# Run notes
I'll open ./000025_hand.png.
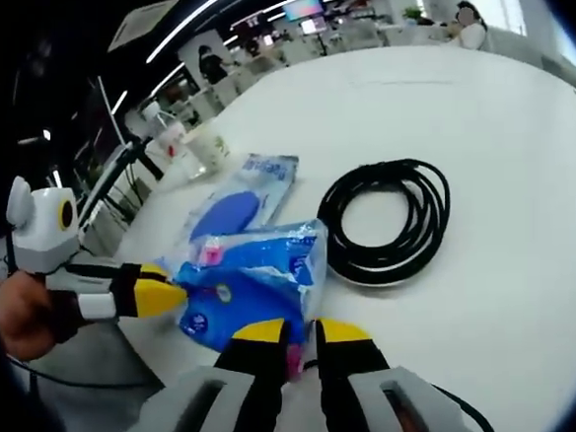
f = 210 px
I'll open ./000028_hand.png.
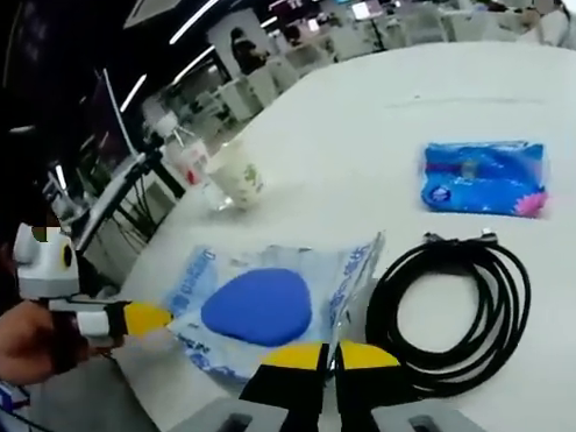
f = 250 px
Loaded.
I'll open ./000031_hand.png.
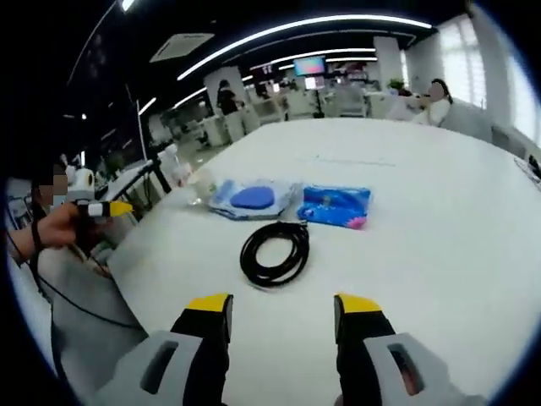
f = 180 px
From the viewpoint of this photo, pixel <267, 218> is 34.8 centimetres away.
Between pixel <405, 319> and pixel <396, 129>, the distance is 79.0 centimetres.
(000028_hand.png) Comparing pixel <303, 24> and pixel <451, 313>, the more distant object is pixel <303, 24>.
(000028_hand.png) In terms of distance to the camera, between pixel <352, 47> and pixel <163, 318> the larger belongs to pixel <352, 47>.
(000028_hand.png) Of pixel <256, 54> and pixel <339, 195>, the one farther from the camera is pixel <256, 54>.
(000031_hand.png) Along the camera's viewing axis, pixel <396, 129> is 62.4 centimetres out.
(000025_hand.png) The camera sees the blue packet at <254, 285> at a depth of 12.7 centimetres.
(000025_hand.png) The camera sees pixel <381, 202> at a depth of 17.5 centimetres.
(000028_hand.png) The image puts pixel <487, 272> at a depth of 13.4 centimetres.
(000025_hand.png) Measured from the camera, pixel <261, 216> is 21.8 centimetres away.
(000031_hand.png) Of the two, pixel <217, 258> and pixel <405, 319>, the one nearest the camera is pixel <405, 319>.
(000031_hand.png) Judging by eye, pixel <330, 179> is 40.8 centimetres from the camera.
